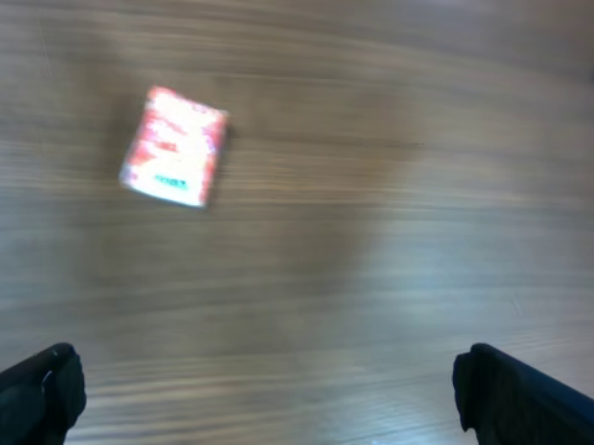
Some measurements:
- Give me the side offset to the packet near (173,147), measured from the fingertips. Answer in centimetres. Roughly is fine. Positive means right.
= -7
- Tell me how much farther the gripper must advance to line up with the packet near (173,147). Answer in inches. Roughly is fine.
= 8
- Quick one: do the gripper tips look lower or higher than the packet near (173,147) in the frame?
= lower
